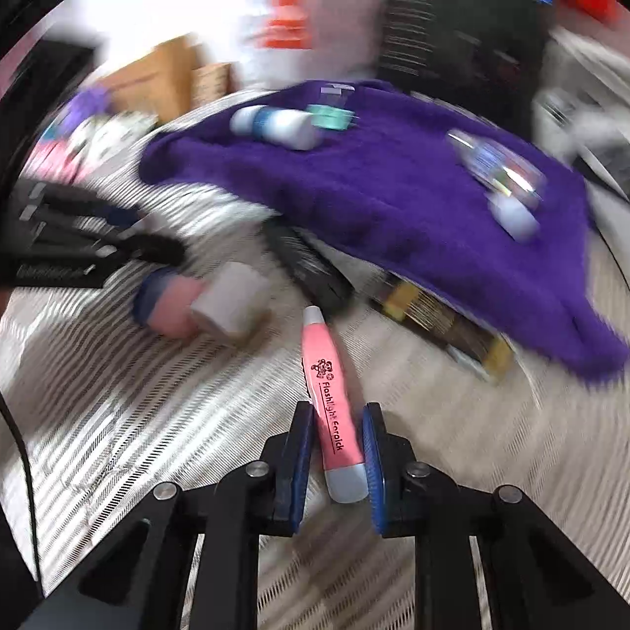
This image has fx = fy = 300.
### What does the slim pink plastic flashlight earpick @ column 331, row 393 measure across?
0.5 in

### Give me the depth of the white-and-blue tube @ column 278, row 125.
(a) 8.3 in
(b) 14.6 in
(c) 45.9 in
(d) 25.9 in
a

